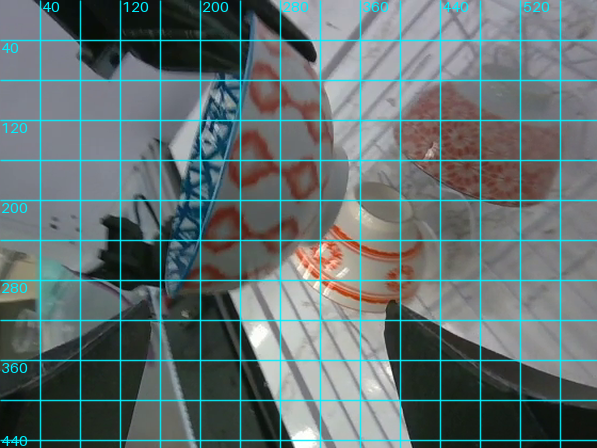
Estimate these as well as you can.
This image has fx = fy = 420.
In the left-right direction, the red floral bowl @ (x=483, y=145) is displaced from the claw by 129 mm to the right.
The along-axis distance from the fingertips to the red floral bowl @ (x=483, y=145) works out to 130 mm.
